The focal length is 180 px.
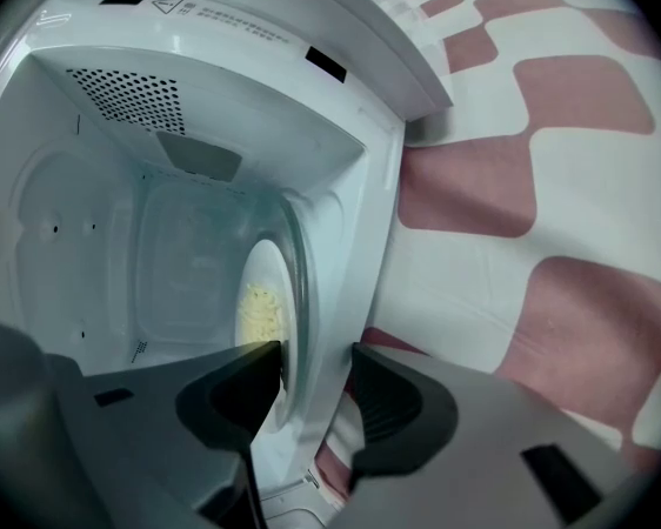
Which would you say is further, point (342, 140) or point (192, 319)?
point (192, 319)

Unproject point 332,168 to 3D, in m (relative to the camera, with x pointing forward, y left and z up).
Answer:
(0.099, -0.002, 0.058)

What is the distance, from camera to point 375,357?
0.253ft

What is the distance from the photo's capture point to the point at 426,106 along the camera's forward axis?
78 mm

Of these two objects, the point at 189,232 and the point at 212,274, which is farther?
the point at 212,274

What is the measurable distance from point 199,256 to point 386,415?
30.7 cm

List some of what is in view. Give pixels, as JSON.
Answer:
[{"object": "white plate", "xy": [265, 263]}]

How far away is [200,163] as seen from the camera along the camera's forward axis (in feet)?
0.438

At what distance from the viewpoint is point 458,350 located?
0.078m

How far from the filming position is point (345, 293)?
0.092m

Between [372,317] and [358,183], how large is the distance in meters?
0.089

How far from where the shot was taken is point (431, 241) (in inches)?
3.92

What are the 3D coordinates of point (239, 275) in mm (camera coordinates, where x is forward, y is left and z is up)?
(284, 158, -20)

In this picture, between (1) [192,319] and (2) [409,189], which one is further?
(1) [192,319]

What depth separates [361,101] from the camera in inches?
2.83

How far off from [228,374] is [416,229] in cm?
12.4

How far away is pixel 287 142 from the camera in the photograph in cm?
8.7

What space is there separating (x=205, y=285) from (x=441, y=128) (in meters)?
0.356
